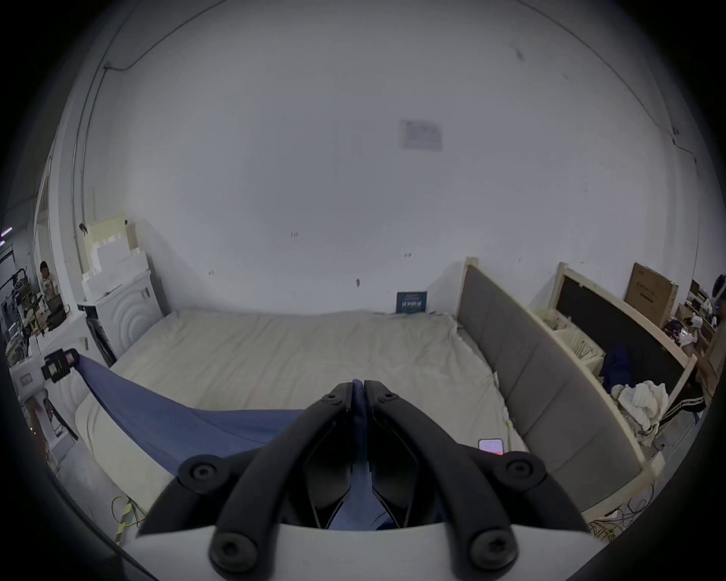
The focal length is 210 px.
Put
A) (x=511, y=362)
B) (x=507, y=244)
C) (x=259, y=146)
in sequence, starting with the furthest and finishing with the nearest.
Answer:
(x=507, y=244), (x=259, y=146), (x=511, y=362)

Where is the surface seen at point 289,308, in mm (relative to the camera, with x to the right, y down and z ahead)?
(-457, 107, 1276)

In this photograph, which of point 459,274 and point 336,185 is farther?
point 459,274

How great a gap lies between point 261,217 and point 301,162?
37.0 centimetres

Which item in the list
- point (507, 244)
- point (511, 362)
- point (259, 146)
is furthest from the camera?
point (507, 244)

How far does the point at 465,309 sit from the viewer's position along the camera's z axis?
102.8 centimetres

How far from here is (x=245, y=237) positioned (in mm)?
1109

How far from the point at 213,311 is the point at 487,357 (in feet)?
5.297

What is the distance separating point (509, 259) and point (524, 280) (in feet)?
0.696

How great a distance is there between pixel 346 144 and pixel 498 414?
1286mm

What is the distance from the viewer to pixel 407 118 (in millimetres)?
830

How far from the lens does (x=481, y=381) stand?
674 mm

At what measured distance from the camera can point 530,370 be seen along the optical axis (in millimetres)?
481

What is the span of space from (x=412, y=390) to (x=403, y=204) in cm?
85.4

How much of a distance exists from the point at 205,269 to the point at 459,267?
1614 mm

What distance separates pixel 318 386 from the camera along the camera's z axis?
28.75 inches

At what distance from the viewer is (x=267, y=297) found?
1.253 m

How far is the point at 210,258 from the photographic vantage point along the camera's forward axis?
1.163 metres

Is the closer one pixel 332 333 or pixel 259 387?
pixel 259 387

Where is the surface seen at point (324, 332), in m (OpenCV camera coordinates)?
(-0.195, 0.208, 1.053)

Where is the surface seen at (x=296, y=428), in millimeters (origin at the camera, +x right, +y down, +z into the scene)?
(-24, 49, 64)

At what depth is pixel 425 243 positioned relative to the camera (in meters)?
1.095

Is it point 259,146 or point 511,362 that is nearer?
point 511,362
